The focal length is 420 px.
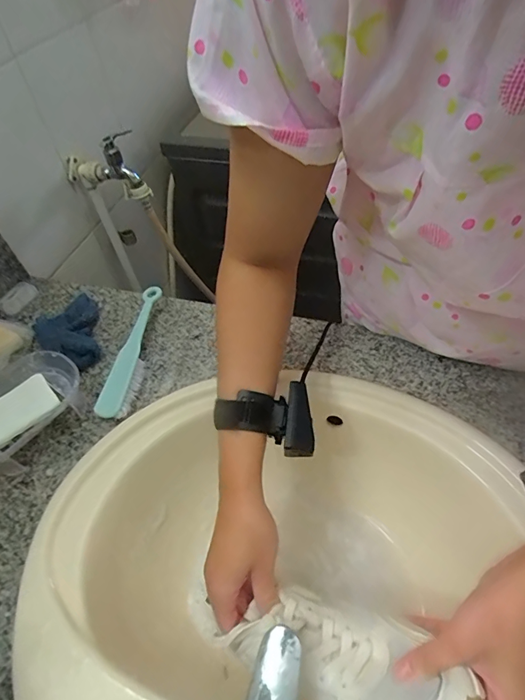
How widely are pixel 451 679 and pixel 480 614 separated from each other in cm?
4.8

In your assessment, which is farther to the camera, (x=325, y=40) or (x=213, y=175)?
(x=213, y=175)

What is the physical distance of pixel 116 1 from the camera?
85.1 cm

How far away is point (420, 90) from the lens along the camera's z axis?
8.79 inches

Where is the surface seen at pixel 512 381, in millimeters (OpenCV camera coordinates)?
(302, 38, 506)

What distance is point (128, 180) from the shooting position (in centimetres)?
75.9

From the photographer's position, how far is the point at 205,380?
1.761ft

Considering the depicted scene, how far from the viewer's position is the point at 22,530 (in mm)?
443

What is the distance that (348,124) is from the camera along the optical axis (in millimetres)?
240

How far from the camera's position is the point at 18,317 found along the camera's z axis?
2.058ft

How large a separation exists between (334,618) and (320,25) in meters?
0.420

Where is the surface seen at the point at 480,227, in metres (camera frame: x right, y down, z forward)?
(0.133, -0.075, 0.256)

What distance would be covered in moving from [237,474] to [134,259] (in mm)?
756

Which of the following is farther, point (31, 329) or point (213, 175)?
point (213, 175)

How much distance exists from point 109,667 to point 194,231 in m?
0.881

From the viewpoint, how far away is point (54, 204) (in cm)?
76.6

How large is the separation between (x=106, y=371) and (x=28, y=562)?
235mm

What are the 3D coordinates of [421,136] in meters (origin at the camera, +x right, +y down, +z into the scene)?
(0.093, -0.125, 0.247)

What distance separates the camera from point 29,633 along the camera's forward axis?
374 mm

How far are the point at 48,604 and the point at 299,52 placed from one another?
473mm

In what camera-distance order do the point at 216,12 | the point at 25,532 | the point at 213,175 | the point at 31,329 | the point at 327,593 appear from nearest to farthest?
the point at 216,12 < the point at 25,532 < the point at 327,593 < the point at 31,329 < the point at 213,175

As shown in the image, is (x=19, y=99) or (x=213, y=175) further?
(x=213, y=175)

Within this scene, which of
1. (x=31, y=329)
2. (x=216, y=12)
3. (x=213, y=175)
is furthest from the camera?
(x=213, y=175)
